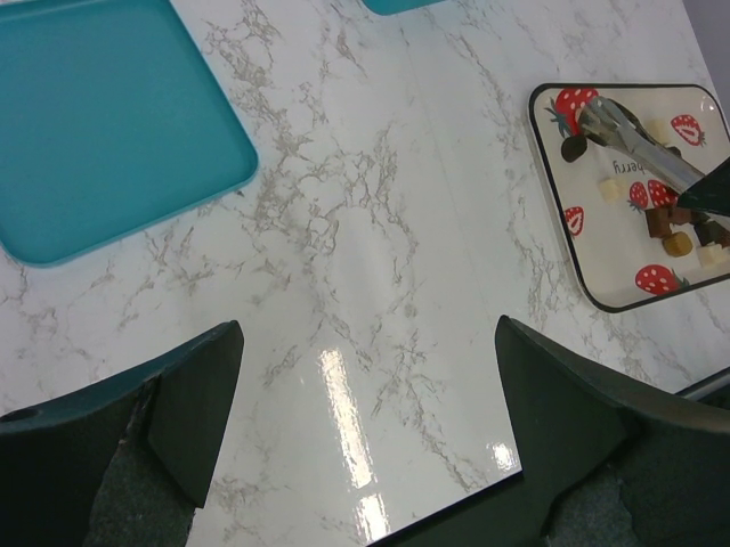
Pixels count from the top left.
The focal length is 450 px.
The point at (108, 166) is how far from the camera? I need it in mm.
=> The depth is 329 millimetres.
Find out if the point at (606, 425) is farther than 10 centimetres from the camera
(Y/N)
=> N
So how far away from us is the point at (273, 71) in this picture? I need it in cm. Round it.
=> Maybe 40 centimetres.
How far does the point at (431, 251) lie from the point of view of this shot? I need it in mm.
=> Estimated at 419 millimetres.
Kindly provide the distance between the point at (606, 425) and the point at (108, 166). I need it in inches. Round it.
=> Just about 14 inches.
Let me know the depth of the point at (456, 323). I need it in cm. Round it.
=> About 41 centimetres.
